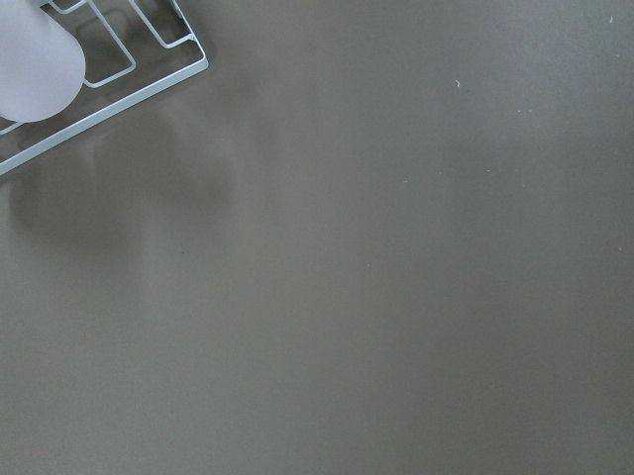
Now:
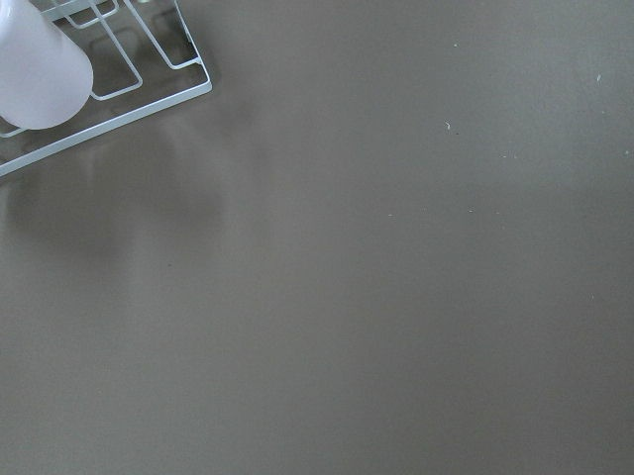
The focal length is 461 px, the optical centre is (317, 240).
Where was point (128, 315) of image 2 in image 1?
[146, 306]
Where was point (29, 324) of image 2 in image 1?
[46, 323]
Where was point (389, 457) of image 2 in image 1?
[424, 427]
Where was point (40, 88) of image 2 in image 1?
[31, 77]
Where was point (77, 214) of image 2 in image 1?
[83, 208]
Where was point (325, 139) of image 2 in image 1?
[331, 108]
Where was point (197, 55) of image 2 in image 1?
[190, 31]
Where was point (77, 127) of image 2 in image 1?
[73, 117]
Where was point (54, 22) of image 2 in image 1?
[41, 8]
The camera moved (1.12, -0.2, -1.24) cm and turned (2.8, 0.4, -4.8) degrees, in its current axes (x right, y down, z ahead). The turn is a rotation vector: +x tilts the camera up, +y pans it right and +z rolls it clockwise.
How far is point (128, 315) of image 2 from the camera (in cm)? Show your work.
Match in image 1: (146, 306)
Lens distortion: small
With the camera's turn undone = (146, 306) rotated by (-2.8, -0.4, 4.8) degrees = (135, 314)
Shift in x = 135 - 128 = 7 px, too small to triangulate
Depth ≈ 39.7 cm
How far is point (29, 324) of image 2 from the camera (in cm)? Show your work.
Match in image 1: (46, 323)
Lens distortion: small
With the camera's turn undone = (46, 323) rotated by (-2.8, -0.4, 4.8) degrees = (32, 323)
Shift in x = 32 - 29 = 3 px, too small to triangulate
Depth ≈ 39.2 cm
